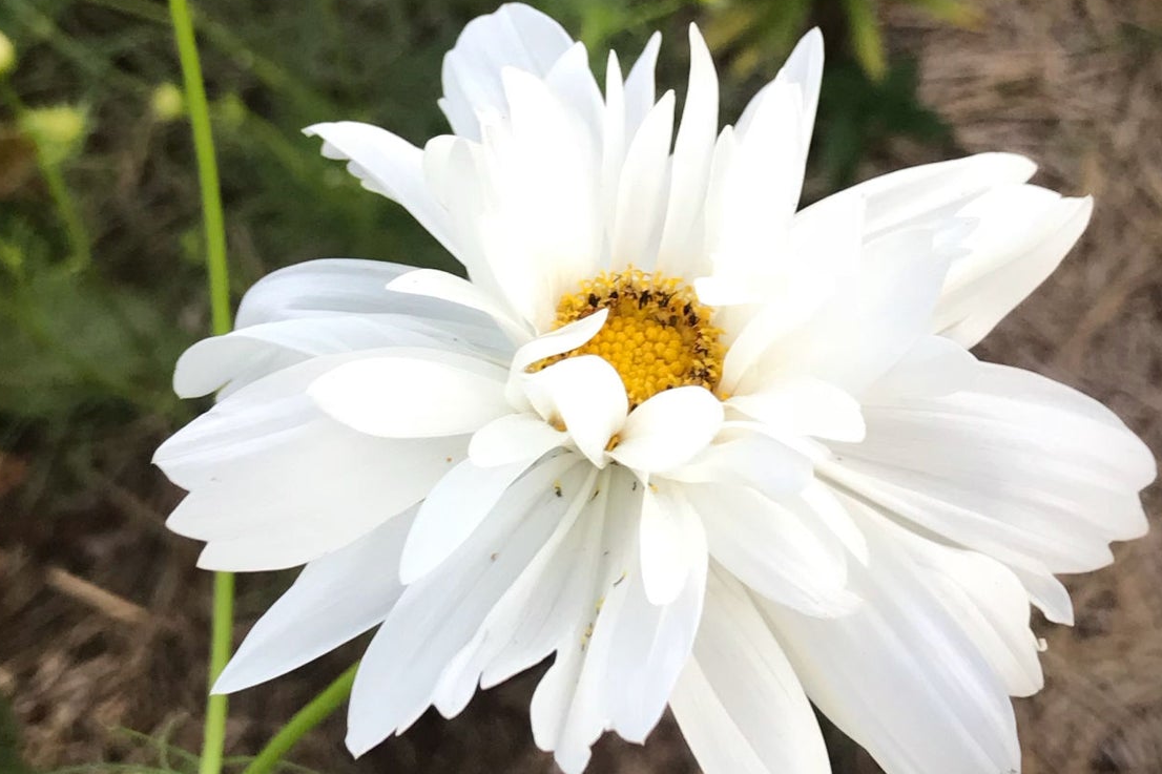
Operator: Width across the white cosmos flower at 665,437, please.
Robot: Approximately 7.3 centimeters.
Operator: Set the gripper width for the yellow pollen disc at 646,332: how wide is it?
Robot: Approximately 1.4 centimeters.
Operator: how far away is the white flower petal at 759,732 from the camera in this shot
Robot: Approximately 12.8 centimeters.
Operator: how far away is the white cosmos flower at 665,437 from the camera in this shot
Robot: Approximately 12.3 centimeters.
